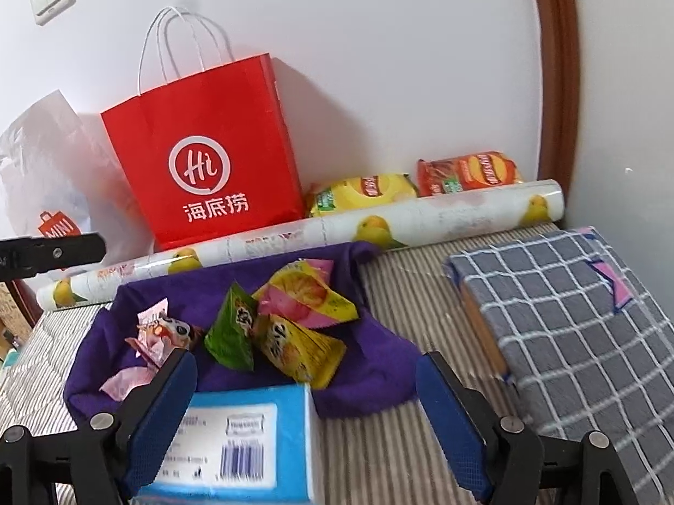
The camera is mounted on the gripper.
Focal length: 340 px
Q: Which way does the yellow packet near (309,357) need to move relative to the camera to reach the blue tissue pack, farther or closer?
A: Closer
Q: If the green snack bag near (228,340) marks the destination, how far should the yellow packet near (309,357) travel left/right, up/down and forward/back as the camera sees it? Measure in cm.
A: Left 7.8 cm / up 0.7 cm / forward 3.0 cm
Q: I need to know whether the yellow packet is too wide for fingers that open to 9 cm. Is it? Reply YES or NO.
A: NO
